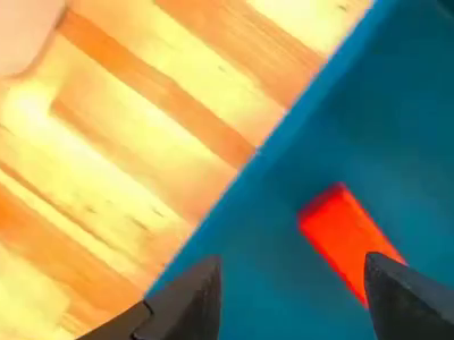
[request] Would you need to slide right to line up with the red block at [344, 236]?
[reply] yes
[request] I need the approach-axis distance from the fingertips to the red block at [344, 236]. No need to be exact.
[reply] approximately 3 inches
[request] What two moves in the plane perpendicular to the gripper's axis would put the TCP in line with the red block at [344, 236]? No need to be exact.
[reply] right: 1 inch and down: 1 inch
